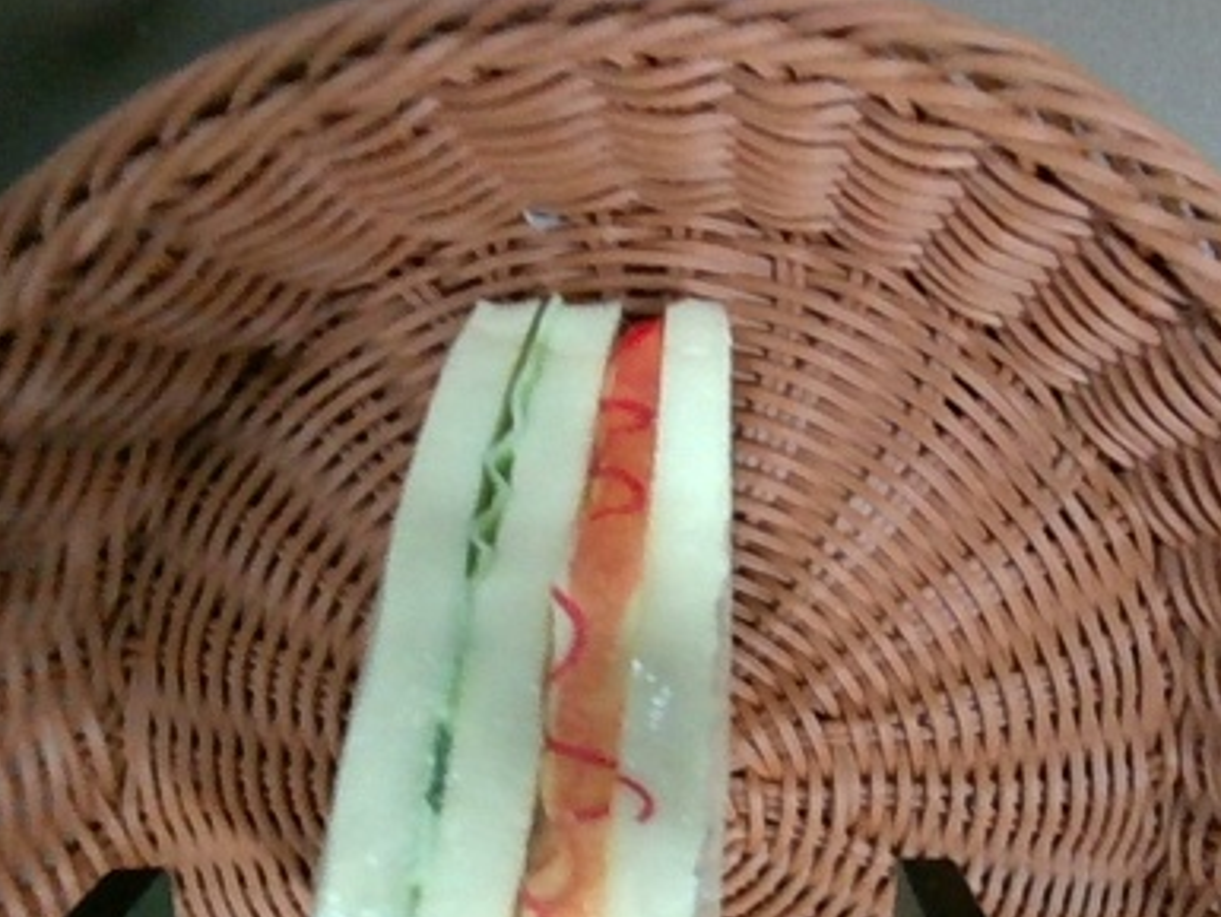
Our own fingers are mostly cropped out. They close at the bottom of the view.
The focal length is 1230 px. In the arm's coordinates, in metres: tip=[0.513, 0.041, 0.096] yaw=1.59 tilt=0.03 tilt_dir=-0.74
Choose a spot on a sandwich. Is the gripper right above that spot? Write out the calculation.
Sandwich: at (537, 756)
Where the gripper would land: (612, 879)
Gap right in the image ≈ -0.010 m
Gap up in the image ≈ 0.014 m
Image right, in the arm's axes = (cos(yaw), sin(yaw)) = (cos(1.59), sin(1.59)) = (-0.019, 1.000)
Image up, in the arm's axes = (-sin(yaw), cos(yaw)) = (-1.000, -0.019)
Move = gap right * image right + gap up * image up = -0.010 * (-0.019, 1.000) + 0.014 * (-1.000, -0.019) = (-0.014, -0.010) m
Goal = tip + move = (0.513, 0.041) + (-0.014, -0.010) = (0.499, 0.031) m
Length of the move = sqrt((-0.014)^2 + (-0.010)^2) = 0.017 m
Lined up (within 0.02 m)? 0.017 < 0.02, so yes
